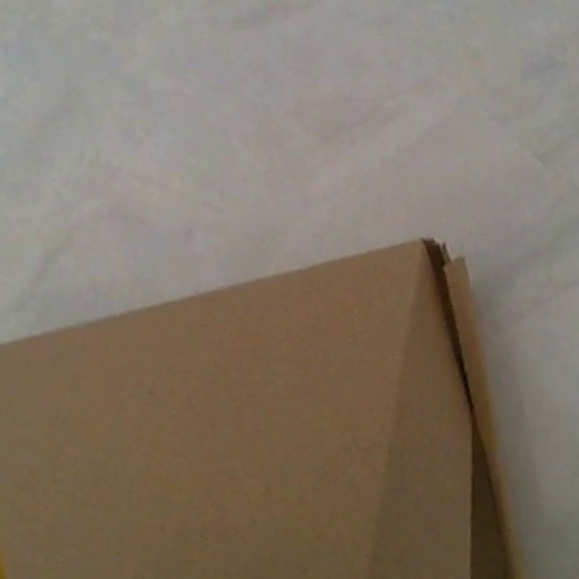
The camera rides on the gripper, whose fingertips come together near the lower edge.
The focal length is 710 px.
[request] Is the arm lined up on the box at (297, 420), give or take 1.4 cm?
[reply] Nope
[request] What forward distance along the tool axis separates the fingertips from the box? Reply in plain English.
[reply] Looks like 6.1 cm.
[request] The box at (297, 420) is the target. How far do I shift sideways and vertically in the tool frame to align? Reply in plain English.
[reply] Move 0.3 cm to the left and 2.4 cm down.
